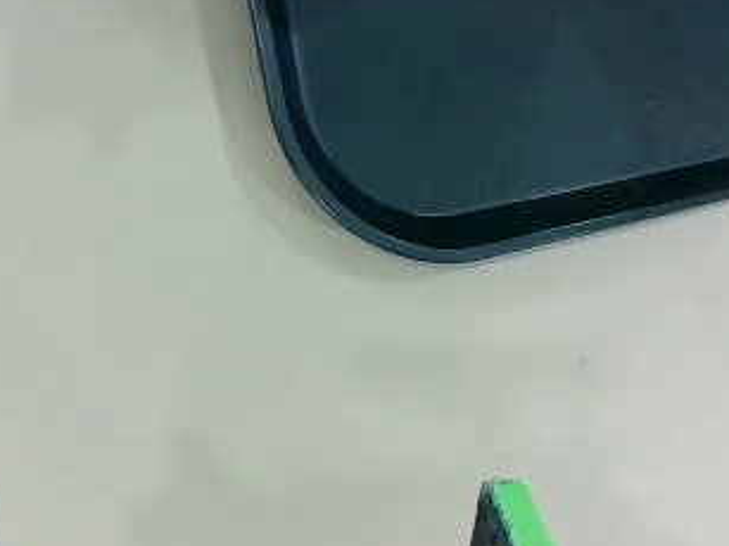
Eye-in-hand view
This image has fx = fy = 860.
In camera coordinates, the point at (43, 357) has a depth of 25 centimetres.
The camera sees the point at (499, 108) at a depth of 29 centimetres.
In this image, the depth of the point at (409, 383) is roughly 29 centimetres.
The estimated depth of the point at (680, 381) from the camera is 33 centimetres.
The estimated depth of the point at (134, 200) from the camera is 25 centimetres.
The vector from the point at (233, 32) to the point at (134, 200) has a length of 6 centimetres.
